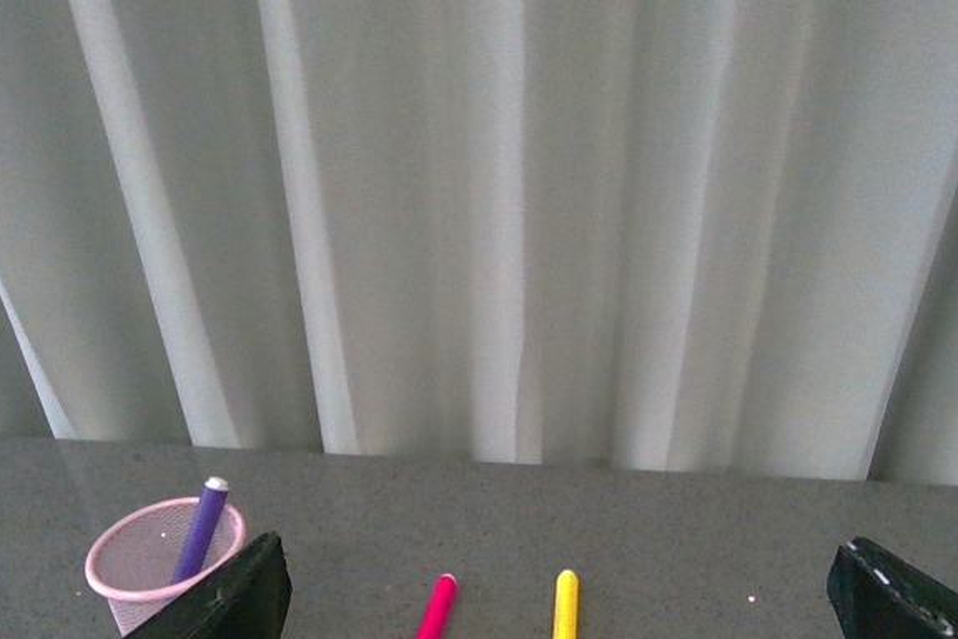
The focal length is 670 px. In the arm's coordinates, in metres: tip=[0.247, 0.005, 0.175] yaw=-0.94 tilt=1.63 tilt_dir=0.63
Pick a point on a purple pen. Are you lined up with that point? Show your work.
Purple pen: at (215, 491)
Where the gripper would land if lowered straight down: below the image
Error right in the image: about -0.178 m
Error up in the image: about 0.244 m
Image right, in the arm's axes = (cos(yaw), sin(yaw)) = (cos(-0.94), sin(-0.94)) = (0.590, -0.808)
Image up, in the arm's axes = (-sin(yaw), cos(yaw)) = (0.808, 0.590)
Move = error right * image right + error up * image up = -0.178 * (0.590, -0.808) + 0.244 * (0.808, 0.590) = (0.092, 0.288) m
Goal = tip + move = (0.247, 0.005) + (0.092, 0.288) = (0.339, 0.293) m
Distance to move = sqrt(0.092^2 + 0.288^2) = 0.302 m
Lined up (within 0.02 m)? 0.302 >= 0.02, so no
